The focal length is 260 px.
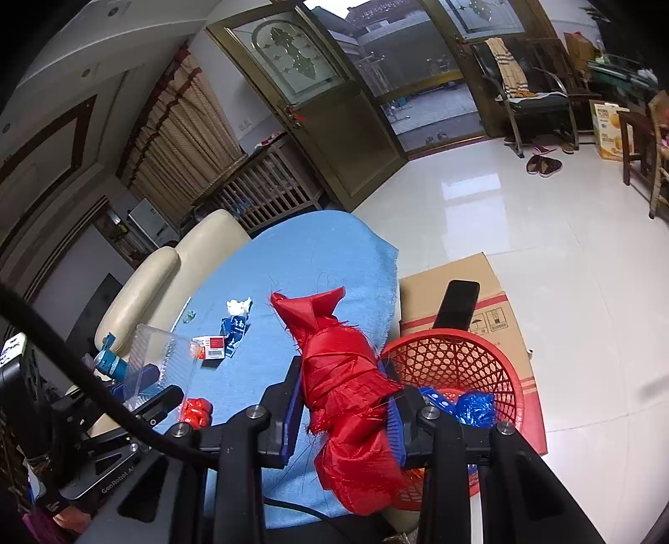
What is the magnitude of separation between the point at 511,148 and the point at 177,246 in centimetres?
239.1

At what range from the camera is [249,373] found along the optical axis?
41.0 centimetres

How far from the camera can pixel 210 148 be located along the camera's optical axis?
2577mm

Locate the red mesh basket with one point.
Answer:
(456,356)

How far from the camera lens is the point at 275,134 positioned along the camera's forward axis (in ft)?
6.421

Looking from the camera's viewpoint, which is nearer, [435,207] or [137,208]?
[435,207]

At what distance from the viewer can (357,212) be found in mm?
2010

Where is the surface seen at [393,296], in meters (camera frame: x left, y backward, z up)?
(-0.084, -0.386, -0.003)

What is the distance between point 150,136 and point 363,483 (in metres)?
4.290

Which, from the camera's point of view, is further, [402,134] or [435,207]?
[402,134]

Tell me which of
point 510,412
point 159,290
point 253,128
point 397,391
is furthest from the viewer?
point 253,128

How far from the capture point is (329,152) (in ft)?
5.898

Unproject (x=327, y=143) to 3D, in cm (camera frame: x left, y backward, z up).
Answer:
(8.1, -175.9, 117.3)

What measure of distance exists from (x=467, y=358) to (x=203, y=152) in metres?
3.565

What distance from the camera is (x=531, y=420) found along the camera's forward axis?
0.273m

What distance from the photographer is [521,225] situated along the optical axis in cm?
103.2

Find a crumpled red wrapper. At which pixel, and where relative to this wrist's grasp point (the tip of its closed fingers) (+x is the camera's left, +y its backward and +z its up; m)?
(197, 412), offset (0.239, -0.226, -0.164)

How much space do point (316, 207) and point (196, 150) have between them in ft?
6.614

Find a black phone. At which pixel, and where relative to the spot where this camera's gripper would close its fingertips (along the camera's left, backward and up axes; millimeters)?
(458, 304), offset (-242, -351, 17)

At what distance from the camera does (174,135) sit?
242.3 cm
